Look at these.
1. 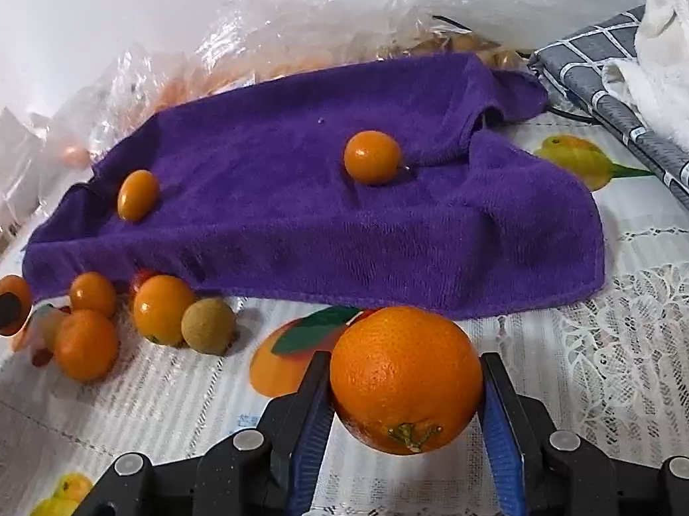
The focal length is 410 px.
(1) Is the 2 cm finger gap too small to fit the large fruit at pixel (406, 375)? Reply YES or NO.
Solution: YES
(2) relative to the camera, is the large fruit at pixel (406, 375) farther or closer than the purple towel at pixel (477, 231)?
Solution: closer
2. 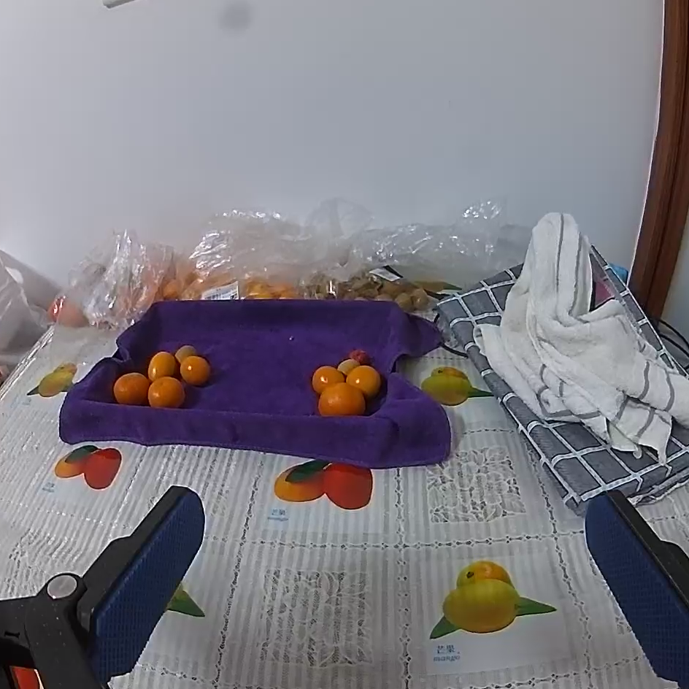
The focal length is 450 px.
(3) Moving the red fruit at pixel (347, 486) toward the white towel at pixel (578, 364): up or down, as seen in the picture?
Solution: up
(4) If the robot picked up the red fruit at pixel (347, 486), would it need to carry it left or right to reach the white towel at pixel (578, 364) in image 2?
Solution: right
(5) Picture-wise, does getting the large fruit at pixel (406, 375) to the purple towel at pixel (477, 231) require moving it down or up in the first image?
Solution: up
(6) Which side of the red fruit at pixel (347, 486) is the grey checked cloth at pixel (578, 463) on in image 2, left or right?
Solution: right
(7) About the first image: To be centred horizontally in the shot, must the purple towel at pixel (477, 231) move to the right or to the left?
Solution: left
